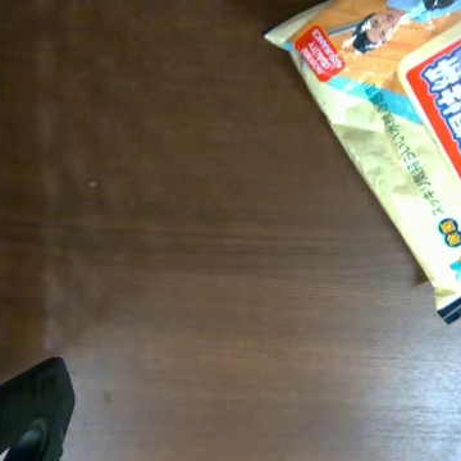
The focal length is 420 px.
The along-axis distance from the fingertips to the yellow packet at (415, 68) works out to 17.9 centimetres.
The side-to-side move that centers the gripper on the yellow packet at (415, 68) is 7.7 centimetres right.
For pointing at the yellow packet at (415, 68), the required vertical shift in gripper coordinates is up.
